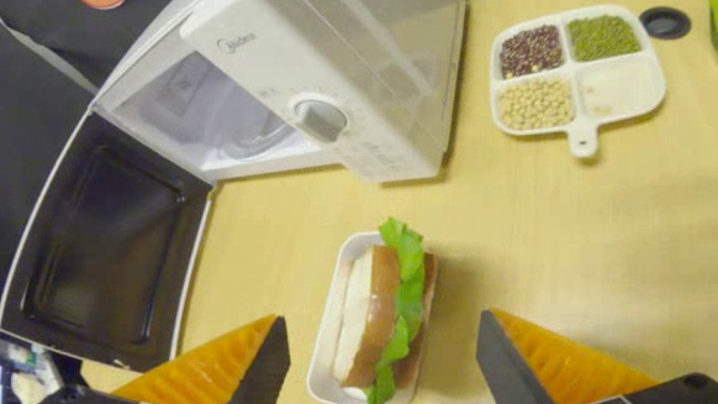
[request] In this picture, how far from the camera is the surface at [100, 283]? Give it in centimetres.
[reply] Approximately 41.6 cm.
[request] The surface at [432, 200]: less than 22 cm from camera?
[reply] nope
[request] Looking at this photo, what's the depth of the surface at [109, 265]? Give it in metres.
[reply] I'd say 0.437 m.
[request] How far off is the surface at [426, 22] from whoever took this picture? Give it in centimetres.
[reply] Somewhere near 33.2 cm.
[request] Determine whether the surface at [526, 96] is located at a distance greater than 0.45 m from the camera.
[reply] nope
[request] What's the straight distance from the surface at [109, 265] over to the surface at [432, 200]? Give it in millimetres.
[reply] Around 414 mm.
